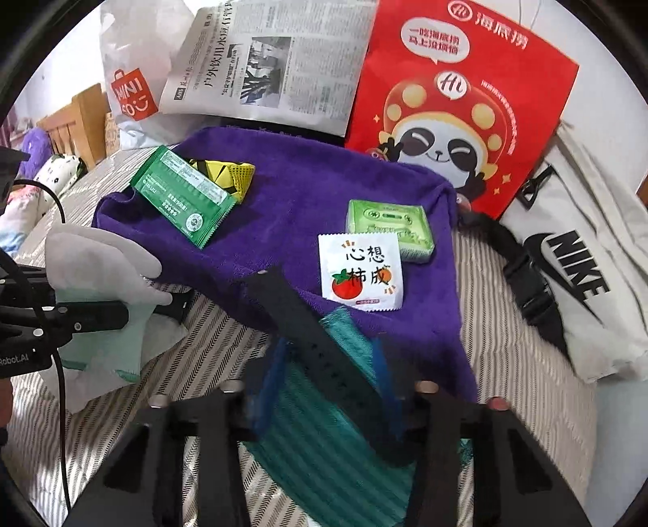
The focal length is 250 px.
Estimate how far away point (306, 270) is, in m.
0.200
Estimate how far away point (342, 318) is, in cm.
13.8
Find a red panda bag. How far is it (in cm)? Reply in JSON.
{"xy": [457, 101], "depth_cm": 19.3}
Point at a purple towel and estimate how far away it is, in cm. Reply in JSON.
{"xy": [291, 194], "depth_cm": 25.4}
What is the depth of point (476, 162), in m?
0.232
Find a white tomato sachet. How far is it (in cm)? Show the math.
Position in the image: (360, 272)
Opposite edges: (320, 274), (401, 270)
Apparent span = √((401 − 320)² + (274 − 270)²) = 81 px
Real span ≈ 6.4 cm
Distance from the camera = focal length × real span ÷ apparent span = 250 × 6.4 ÷ 81 = 19.8 cm
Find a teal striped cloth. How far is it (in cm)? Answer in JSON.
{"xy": [324, 457], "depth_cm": 9.0}
